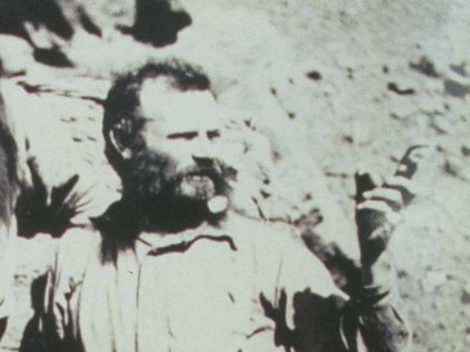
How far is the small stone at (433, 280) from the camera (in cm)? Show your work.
Edge pixels: (421, 280), (447, 280)
True size ≈ 7.7 cm
Apparent size = 447 - 421 = 26 px
Focal length ≈ 860 px
Distance = focal length * true size / apparent size = 860 * 7.7 / 26 = 254.7 cm
